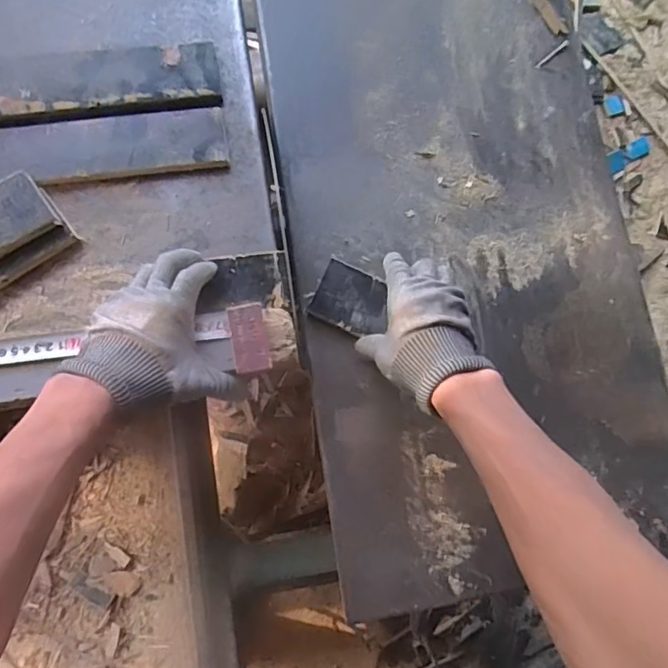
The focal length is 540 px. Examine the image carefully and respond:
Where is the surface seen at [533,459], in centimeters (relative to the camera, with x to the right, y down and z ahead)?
(12.7, 8.0, 34.2)

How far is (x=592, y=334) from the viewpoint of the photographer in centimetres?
58.8

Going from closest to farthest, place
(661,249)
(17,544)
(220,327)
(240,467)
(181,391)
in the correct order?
1. (17,544)
2. (181,391)
3. (220,327)
4. (240,467)
5. (661,249)

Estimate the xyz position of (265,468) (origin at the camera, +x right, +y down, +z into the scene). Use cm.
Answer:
(-12.8, 25.3, 101.0)

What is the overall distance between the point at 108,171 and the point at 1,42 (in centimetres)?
19.8

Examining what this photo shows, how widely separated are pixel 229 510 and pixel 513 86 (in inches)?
32.71

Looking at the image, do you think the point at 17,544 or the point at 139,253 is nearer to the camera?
the point at 17,544

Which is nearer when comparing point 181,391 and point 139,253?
point 181,391

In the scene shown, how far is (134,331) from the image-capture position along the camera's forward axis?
0.439 meters

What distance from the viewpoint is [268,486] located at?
1.019 m

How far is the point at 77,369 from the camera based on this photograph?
441mm

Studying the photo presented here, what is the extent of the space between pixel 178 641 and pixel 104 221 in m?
0.437

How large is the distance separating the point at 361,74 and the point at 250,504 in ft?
2.486

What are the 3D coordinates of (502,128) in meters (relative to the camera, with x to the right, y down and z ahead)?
(0.193, -0.236, 0.618)

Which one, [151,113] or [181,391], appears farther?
[151,113]

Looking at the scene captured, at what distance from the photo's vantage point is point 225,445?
3.301ft

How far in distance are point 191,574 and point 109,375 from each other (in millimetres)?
251

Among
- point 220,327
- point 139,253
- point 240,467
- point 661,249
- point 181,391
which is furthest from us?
point 661,249

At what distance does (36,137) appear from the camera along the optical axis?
1.840 feet

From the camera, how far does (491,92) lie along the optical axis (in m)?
0.625

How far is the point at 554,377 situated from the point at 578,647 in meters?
0.331

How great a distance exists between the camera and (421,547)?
0.533 m

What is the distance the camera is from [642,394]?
57.8 centimetres
